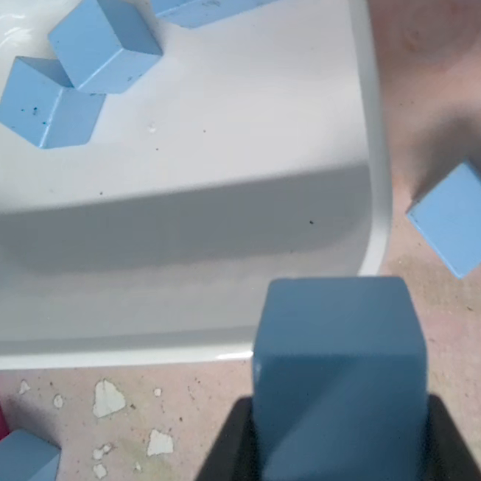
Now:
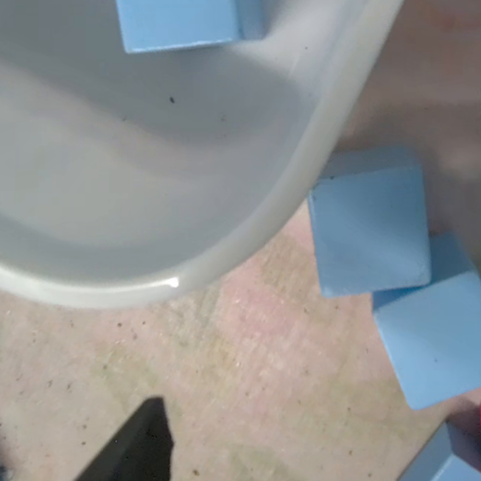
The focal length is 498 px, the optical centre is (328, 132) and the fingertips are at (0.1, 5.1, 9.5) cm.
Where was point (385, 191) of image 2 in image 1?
[455, 189]
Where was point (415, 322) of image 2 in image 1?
out of view
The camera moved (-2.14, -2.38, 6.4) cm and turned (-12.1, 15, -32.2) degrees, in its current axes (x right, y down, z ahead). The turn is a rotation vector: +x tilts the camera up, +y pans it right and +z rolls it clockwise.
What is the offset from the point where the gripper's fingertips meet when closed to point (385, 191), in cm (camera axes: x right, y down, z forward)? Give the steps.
In image 1: (455, 189)
Lens distortion: small
With the camera's turn undone = (455, 189) rotated by (12.1, -15, 32.2) degrees = (308, 110)
Parallax in y = 110 - 191 = -81 px
Pixels from centre = 110 - 132 = -22 px
Depth = (focal length × move down - pixels from centre × move ahead) / parallax = (498 × (-2.38) - (-22) × 6.4) / (-81) = (-1185.24 - (-140.8)) / (-81) = -1044.44 / (-81) = 12.9 cm
Right of the camera = (x - centre x) × depth / focal length = (385 - 328) × 12.9 / 498 = 1.5 cm
Down from the camera = (y - centre y) × depth / focal length = (191 - 132) × 12.9 / 498 = 1.5 cm
Offset = (right, down, depth) - fingertips = (1.5, 1.5, 12.9) - (0.1, 5.1, 9.5) = (1.4, -3.6, 3.4) cm
Would closing now pinch that exact spot? no
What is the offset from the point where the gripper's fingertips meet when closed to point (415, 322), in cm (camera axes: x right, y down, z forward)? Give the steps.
In image 1: out of view, so can't triangulate
Estimated depth ≈ 13.0 cm
Right of the camera ≈ 2.3 cm
Down from the camera ≈ 4.6 cm
Offset = (right, down, depth) - fingertips = (2.3, 4.6, 13.0) - (0.1, 5.1, 9.5) = (2.2, -0.5, 3.5) cm
Would closing now pinch that exact spot? no
